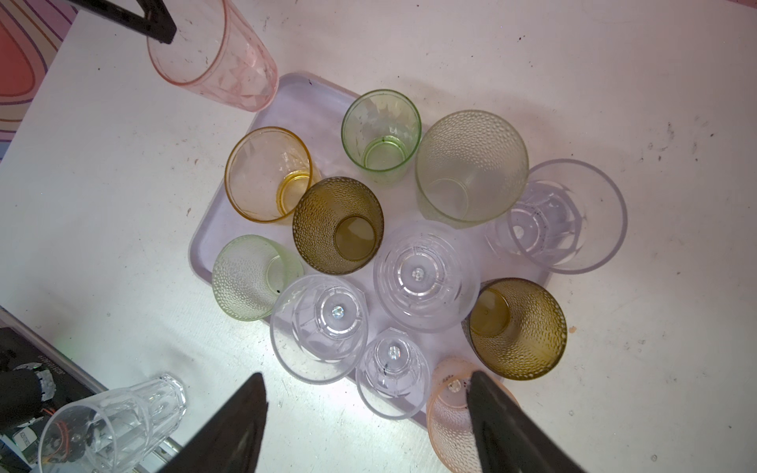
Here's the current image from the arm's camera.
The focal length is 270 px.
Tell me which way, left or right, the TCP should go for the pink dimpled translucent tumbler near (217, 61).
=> Left.
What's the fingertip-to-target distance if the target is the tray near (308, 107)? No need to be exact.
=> 33 cm.
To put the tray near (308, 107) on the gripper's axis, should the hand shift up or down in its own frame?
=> Up.
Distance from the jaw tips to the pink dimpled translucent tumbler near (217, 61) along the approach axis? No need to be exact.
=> 17 cm.
